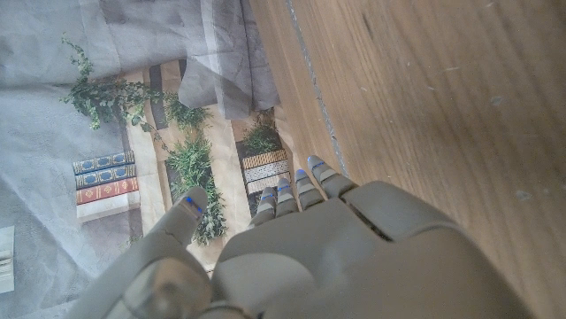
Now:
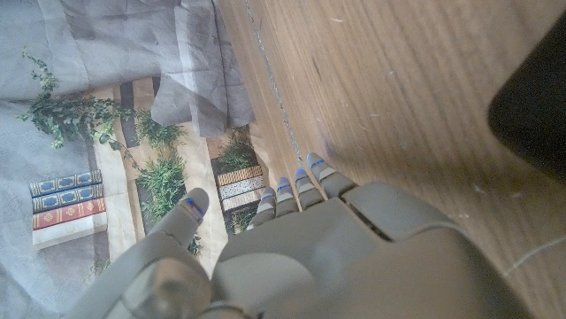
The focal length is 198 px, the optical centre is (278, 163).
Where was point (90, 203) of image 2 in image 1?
[125, 182]
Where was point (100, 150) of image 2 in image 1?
[132, 131]
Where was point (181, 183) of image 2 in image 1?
[207, 166]
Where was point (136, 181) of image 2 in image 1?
[165, 162]
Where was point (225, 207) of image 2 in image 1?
[250, 191]
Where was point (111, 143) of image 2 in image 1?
[142, 125]
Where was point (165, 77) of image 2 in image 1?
[191, 60]
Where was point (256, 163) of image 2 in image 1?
[281, 147]
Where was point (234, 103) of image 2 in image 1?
[259, 85]
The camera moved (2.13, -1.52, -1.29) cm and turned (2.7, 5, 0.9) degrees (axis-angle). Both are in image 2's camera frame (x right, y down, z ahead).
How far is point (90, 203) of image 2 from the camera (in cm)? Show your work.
Same point in image 1: (125, 182)
Lens distortion: small
Without the rotation = (125, 182) rotated by (-2.7, -5, -0.9) degrees = (95, 196)
Parallax in y = 196 - 203 = -7 px, too small to triangulate
Estimated depth ≈ 46.7 cm
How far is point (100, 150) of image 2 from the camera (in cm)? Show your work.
Same point in image 1: (132, 131)
Lens distortion: small
Without the rotation = (132, 131) rotated by (-2.7, -5, -0.9) degrees = (104, 141)
Parallax in y = 141 - 150 = -9 px, too small to triangulate
Estimated depth ≈ 48.4 cm
